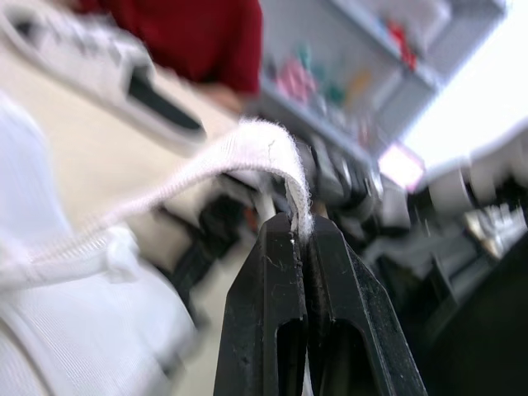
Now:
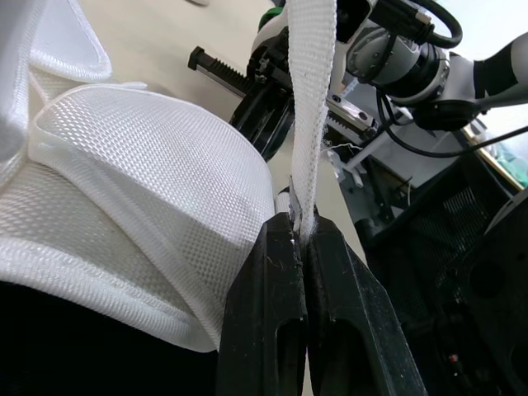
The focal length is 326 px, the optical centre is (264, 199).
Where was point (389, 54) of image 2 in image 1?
[319, 194]
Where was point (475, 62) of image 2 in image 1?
[406, 192]
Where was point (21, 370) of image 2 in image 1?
out of view
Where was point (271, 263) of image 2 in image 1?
on the gripper
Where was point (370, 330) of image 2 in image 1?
on the gripper
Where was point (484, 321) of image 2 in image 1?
out of view
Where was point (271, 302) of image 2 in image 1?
on the gripper
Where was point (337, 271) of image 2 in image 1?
on the gripper
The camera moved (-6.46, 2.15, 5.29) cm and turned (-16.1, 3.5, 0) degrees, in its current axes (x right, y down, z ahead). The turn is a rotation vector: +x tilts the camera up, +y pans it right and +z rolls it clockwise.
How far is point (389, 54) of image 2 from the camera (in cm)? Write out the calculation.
In image 1: (319, 194)
Lens distortion: small
Corrected for the turn = (319, 194) rotated by (16.1, -3.5, 0) degrees = (301, 100)
Parallax in x = 301 - 389 = -88 px
Pixels from centre = 301 - 264 = 37 px
Depth = (focal length * move right - pixels from centre * move ahead) / parallax = (326 * (-6.46) - 37 * 5.29) / (-88) = (-2105.96 - 195.73) / (-88) = -2301.69 / (-88) = 26.2 cm
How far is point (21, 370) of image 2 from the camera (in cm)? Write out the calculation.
In image 1: out of view, so can't triangulate
Depth: about 8.0 cm
